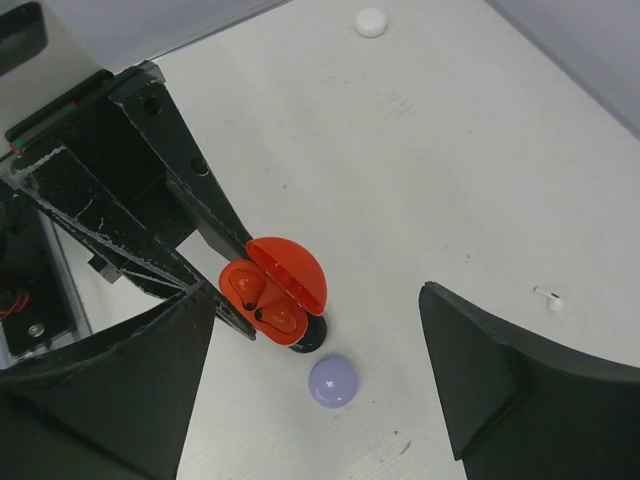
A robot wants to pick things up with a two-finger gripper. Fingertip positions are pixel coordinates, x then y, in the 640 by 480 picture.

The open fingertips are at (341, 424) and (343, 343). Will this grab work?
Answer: No

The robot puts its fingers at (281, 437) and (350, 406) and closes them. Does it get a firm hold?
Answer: No

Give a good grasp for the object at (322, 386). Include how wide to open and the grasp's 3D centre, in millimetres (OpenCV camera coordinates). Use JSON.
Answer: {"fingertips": [[297, 386], [365, 386]], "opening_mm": 69, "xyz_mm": [10, 148, 400]}

